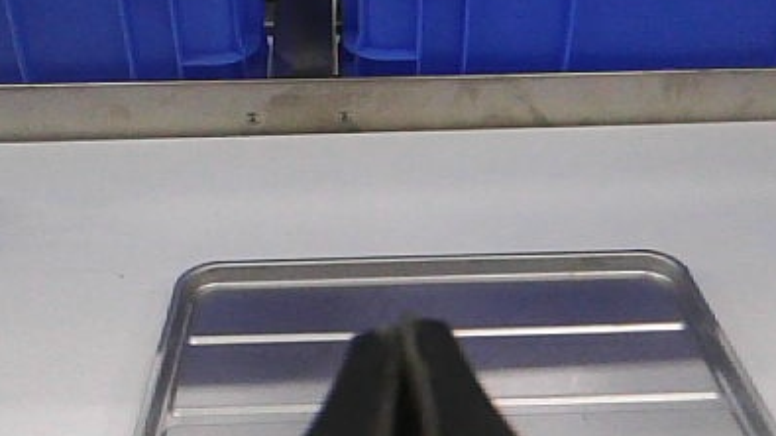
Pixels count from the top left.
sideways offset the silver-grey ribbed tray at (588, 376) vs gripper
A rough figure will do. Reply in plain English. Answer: Approximately 0.08 metres right.
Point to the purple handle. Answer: I can't find the purple handle in this picture.
